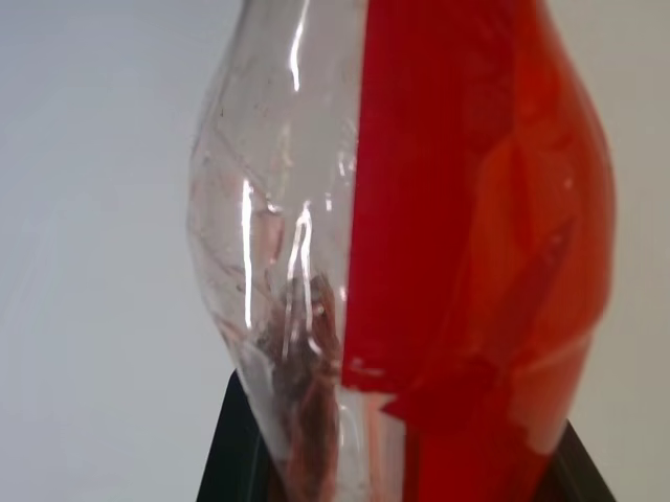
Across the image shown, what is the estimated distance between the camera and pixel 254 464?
0.061 metres

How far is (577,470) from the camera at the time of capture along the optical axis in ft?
0.218

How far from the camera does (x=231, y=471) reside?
0.061 meters
